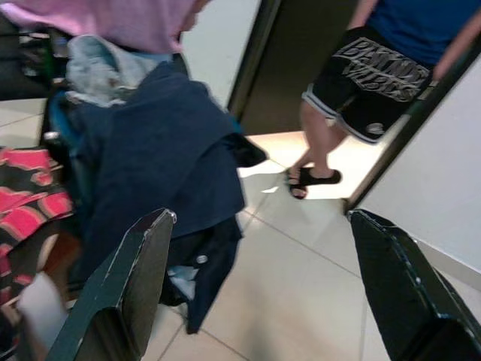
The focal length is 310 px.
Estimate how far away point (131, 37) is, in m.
0.581
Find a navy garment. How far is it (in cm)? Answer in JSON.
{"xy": [167, 158], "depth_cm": 34.5}
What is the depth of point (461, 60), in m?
1.030
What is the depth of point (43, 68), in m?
0.575
